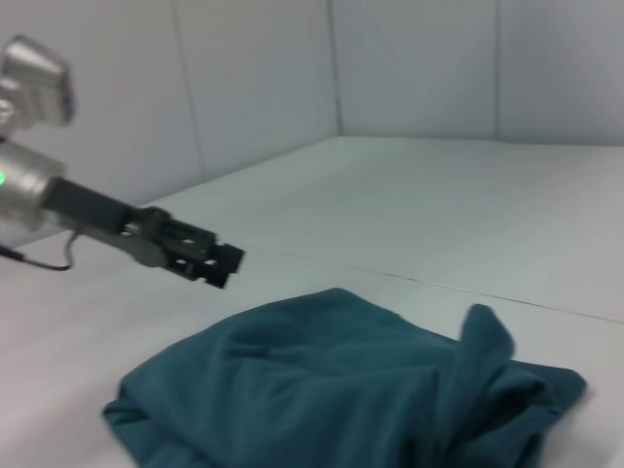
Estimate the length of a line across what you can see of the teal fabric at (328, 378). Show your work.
True size ~ 31.9 cm
Edges: (124, 378), (581, 378)
Size in pixels = 581 - 124 = 457 px
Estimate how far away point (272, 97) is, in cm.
123.4
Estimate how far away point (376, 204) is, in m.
0.867
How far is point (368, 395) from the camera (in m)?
0.307
